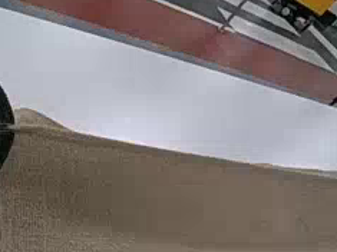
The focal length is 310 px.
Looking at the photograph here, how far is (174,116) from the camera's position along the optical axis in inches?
17.98

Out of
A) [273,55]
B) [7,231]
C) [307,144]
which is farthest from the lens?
[273,55]

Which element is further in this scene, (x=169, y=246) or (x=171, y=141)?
(x=171, y=141)

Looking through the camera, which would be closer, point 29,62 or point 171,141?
point 29,62

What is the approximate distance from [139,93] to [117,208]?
0.206 metres

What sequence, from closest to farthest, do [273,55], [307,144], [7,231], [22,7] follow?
[7,231] → [307,144] → [22,7] → [273,55]

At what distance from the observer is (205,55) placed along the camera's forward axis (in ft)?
10.081

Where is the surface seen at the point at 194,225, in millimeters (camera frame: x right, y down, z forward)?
(25, 102, 324)

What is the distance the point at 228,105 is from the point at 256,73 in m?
3.026

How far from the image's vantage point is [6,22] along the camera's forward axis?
0.376 meters

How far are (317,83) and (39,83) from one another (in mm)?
4597

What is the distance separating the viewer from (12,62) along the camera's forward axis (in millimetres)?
338

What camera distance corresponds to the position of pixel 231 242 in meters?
0.349

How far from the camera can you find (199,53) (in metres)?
3.021

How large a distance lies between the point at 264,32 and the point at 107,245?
15.781 ft

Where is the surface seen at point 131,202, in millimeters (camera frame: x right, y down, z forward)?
(-35, 71, 285)

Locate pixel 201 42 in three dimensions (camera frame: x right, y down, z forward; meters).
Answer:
(0.317, -0.846, 3.227)

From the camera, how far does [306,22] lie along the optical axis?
19.845 feet

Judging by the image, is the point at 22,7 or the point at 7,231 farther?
the point at 22,7

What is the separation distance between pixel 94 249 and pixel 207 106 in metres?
0.330

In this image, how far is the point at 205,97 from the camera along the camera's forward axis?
21.44 inches

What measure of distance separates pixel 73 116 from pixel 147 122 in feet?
0.347

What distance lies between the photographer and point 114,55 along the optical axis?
1.538ft
